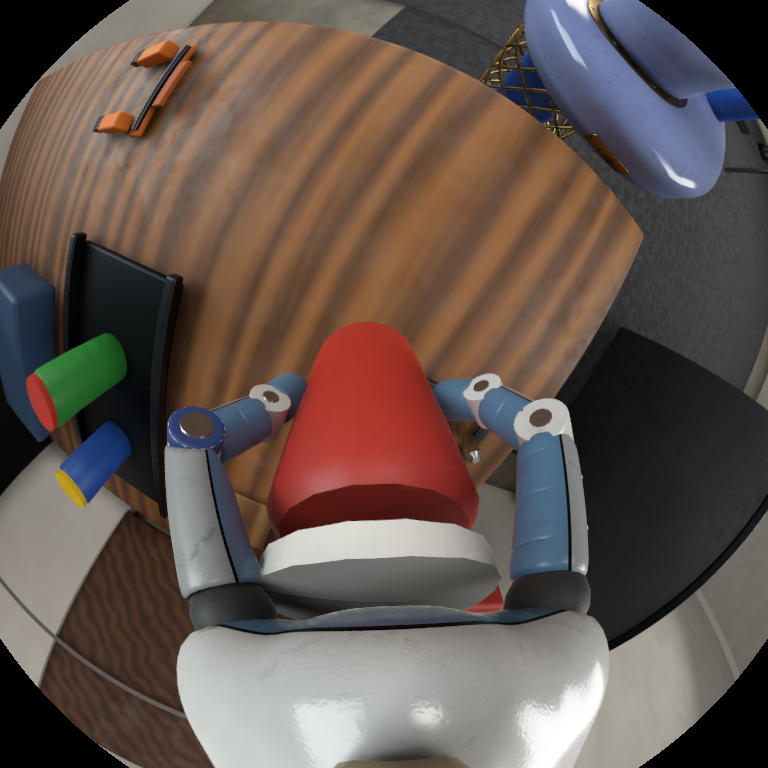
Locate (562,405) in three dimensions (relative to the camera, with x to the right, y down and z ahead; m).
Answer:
(0.053, 0.006, 0.070)

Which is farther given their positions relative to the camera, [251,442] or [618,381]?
[618,381]

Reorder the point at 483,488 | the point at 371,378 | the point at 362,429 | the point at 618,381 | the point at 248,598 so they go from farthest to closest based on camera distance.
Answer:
the point at 483,488, the point at 618,381, the point at 371,378, the point at 362,429, the point at 248,598

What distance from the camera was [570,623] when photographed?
0.025 metres

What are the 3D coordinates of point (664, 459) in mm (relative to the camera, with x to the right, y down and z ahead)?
(1067, 287, 639)

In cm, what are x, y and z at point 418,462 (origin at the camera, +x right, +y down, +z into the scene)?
(0.8, 1.8, 6.3)

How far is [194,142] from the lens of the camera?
15.2cm

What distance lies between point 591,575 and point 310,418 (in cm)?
129.0

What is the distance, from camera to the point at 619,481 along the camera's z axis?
31.62 inches

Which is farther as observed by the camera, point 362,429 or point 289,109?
point 289,109

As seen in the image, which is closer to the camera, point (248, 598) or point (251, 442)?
point (248, 598)

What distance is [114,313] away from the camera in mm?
209

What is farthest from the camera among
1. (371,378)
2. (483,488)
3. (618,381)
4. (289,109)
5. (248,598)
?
(483,488)

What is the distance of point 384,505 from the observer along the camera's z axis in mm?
63

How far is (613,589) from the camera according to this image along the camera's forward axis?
0.571 metres

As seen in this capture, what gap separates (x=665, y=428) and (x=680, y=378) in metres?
0.221

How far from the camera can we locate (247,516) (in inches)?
13.78

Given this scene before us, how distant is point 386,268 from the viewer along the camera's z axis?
8.80 inches

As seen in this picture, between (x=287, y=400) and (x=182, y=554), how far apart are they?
2.70 inches

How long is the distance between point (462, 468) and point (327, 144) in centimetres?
25.9

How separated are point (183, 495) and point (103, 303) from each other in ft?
1.158

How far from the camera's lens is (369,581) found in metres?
0.044

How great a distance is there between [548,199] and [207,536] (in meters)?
0.320
